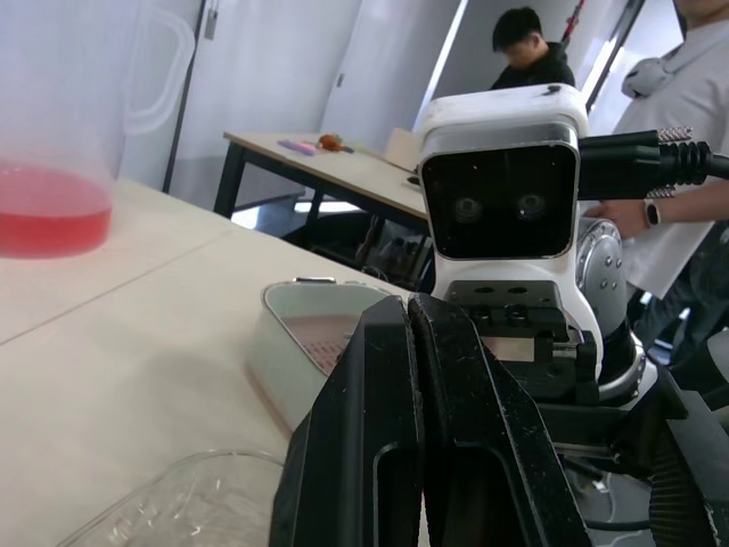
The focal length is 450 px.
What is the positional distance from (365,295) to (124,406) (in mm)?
226

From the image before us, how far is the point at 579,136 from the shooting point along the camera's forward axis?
0.392 feet

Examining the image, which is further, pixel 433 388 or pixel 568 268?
pixel 568 268

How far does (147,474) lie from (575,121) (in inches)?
11.00

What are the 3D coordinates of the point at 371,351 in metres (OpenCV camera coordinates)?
(0.001, 0.012, 0.069)

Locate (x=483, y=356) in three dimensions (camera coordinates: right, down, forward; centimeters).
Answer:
(1.8, 1.3, 6.8)

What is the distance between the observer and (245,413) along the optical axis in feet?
1.09

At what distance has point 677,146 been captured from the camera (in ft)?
0.40

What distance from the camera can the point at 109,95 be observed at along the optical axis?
420 millimetres

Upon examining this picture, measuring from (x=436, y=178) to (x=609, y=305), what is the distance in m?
0.17

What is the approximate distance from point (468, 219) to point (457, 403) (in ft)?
0.27

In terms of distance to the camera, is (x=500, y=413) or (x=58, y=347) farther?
(x=58, y=347)

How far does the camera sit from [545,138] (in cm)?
11.1

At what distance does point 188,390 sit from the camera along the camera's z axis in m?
0.33

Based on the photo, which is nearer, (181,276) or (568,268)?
(568,268)

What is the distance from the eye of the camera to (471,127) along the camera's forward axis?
118mm

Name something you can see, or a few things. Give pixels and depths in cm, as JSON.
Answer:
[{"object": "colander", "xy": [325, 326], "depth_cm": 42.0}]

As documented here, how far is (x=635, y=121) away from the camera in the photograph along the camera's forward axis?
104.0 centimetres
